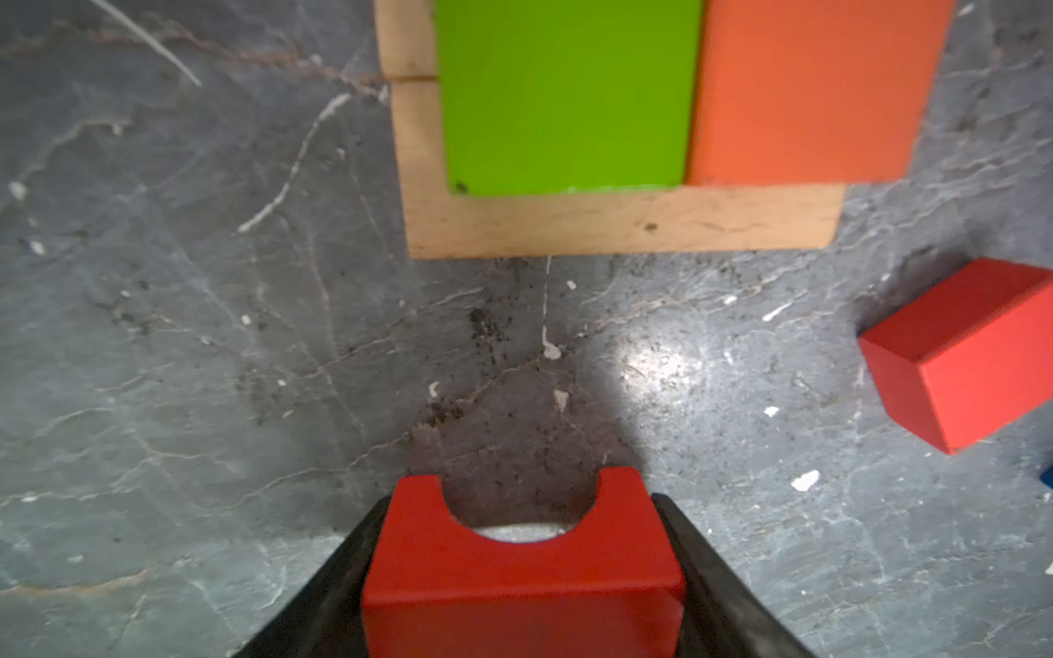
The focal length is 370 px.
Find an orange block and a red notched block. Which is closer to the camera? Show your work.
Orange block: at (813, 72), depth: about 4.4 cm
Red notched block: at (583, 593), depth: about 6.9 cm
Depths: 4.4 < 6.9
Answer: orange block
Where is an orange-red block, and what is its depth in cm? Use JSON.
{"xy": [960, 357], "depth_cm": 7.6}
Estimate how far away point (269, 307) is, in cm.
7.7
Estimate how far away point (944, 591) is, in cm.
12.5
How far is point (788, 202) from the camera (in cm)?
6.3
